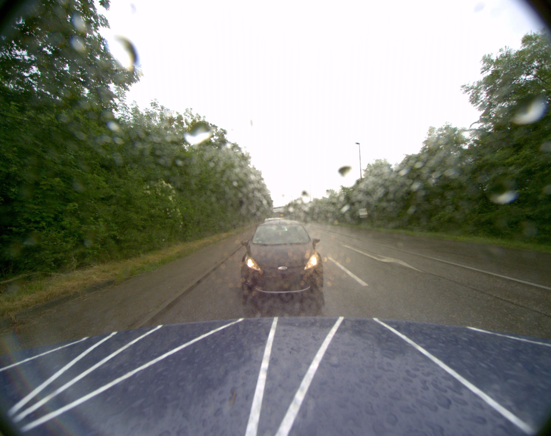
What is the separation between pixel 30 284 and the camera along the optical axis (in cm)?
424

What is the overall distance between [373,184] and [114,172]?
1962cm

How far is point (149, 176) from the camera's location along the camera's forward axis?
9.31 m

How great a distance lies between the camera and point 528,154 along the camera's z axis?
7.58 meters

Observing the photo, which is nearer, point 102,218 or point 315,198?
point 102,218

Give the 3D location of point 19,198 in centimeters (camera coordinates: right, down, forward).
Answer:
(-549, -45, 413)

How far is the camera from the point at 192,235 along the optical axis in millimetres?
12123

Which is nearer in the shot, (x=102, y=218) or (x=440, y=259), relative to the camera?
(x=102, y=218)

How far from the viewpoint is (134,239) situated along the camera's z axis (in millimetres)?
6780

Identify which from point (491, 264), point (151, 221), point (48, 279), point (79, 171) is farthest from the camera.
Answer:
point (151, 221)

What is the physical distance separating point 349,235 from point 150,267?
12.9m

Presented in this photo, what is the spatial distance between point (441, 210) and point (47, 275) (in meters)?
19.8

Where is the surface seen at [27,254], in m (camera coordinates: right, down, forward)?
(-5.59, 0.76, 4.33)

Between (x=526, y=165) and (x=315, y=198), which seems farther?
(x=315, y=198)

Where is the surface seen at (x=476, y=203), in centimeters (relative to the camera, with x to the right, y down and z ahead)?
(1142, -95, 1106)

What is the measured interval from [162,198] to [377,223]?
738 inches

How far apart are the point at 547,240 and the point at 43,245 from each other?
16.2 meters

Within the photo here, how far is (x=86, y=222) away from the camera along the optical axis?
5.96m

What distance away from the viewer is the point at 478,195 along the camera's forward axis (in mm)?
11147

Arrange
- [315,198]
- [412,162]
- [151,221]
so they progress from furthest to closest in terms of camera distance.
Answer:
[315,198] → [412,162] → [151,221]

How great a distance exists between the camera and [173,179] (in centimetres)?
1050

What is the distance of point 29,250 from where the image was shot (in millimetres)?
4321

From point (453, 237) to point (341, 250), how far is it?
7.84m
